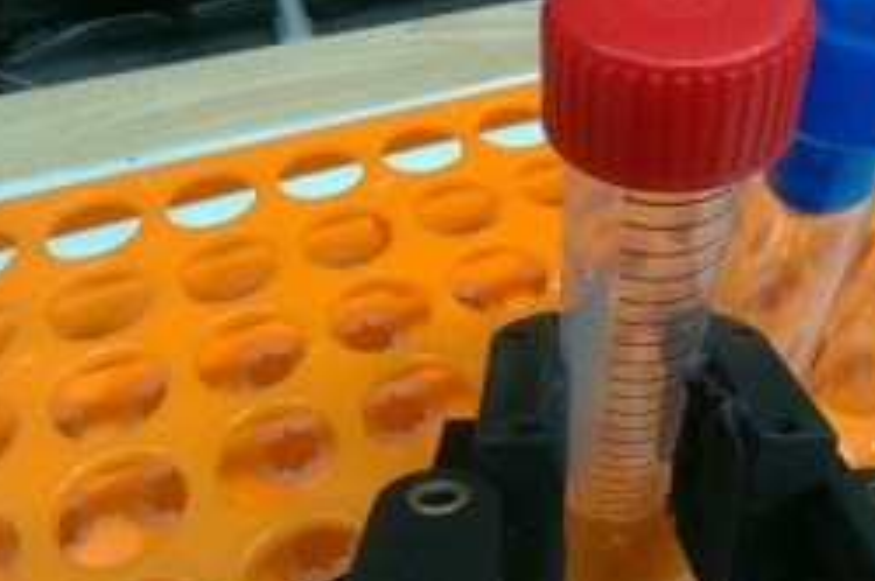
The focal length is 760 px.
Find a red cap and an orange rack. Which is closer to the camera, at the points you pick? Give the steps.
Red cap: pixel (680, 15), depth ≈ 4.8 cm
Orange rack: pixel (138, 362), depth ≈ 13.0 cm
Depths: 4.8 < 13.0
Closer: red cap
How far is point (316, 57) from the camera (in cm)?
32.6
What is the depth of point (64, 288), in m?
0.139
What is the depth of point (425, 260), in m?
0.144
